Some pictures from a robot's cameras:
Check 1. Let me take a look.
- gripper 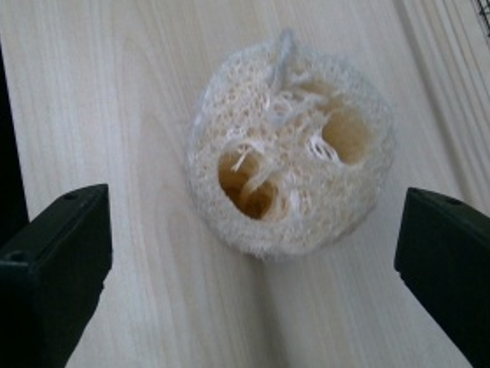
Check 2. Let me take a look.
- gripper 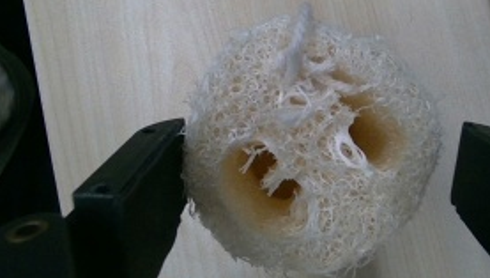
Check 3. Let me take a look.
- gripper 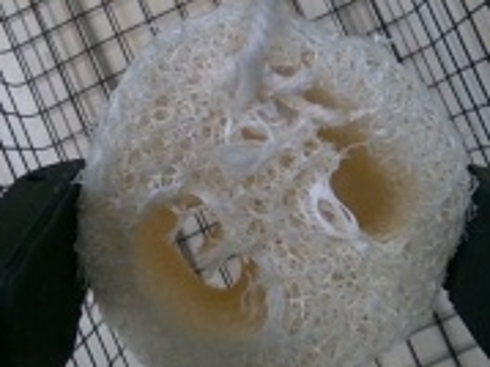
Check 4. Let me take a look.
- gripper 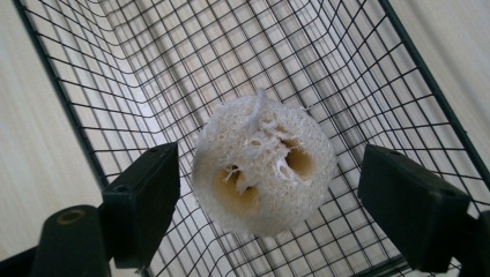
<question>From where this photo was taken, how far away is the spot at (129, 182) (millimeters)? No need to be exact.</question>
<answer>69</answer>
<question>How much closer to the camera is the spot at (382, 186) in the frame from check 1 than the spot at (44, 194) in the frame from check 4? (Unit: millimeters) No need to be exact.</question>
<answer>94</answer>
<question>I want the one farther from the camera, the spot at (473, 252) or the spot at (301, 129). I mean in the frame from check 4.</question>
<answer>spot at (301, 129)</answer>
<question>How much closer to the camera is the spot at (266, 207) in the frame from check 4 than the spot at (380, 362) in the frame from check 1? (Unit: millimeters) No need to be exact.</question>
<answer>70</answer>
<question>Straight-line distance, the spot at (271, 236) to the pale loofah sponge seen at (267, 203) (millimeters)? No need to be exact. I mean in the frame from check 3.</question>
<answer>4</answer>
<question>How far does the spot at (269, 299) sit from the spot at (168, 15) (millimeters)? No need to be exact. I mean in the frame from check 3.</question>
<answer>163</answer>
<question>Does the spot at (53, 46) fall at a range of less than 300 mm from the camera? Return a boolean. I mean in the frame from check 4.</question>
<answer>true</answer>
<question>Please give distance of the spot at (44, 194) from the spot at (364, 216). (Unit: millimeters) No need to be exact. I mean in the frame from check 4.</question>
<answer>253</answer>
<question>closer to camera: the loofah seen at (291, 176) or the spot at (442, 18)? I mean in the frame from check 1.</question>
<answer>loofah seen at (291, 176)</answer>
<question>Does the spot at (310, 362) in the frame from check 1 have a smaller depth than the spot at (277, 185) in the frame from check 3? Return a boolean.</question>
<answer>false</answer>
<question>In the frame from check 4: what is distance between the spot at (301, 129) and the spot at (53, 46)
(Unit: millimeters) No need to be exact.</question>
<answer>226</answer>
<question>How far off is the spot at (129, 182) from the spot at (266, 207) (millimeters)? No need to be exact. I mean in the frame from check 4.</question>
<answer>59</answer>
